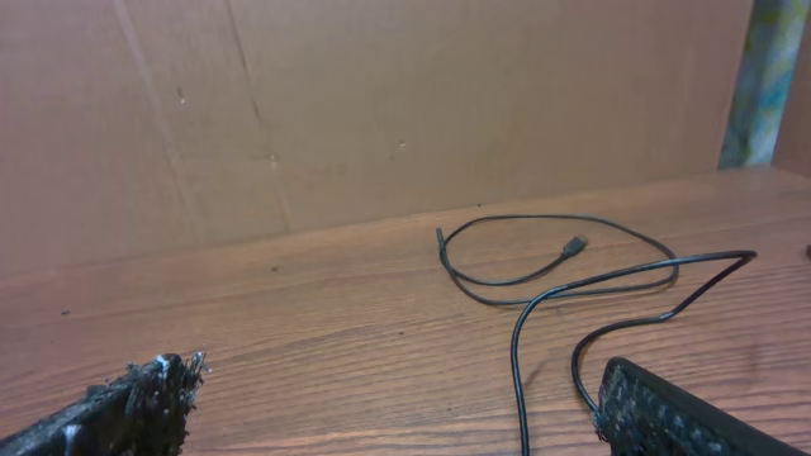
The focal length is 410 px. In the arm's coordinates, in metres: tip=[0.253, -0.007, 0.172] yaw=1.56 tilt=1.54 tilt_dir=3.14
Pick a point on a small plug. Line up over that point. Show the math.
Small plug: pixel (575, 245)
Going straight down, the gripper lands: below the picture
Error right in the picture ≈ 0.171 m
Error up in the picture ≈ 0.343 m
Picture right, in the arm's axes = (cos(yaw), sin(yaw)) = (cos(1.56), sin(1.56)) = (0.011, 1.000)
Picture up, in the arm's axes = (-sin(yaw), cos(yaw)) = (-1.000, 0.011)
Move = error right × picture right + error up × picture up = 0.171 × (0.011, 1.000) + 0.343 × (-1.000, 0.011) = (-0.341, 0.175) m
New position = tip + move = (0.253, -0.007) + (-0.341, 0.175) = (-0.088, 0.168) m
Distance to move = √((-0.341)² + 0.175²) = 0.383 m
Lined up before the move (within 0.02 m)? 0.383 ≥ 0.02, so no
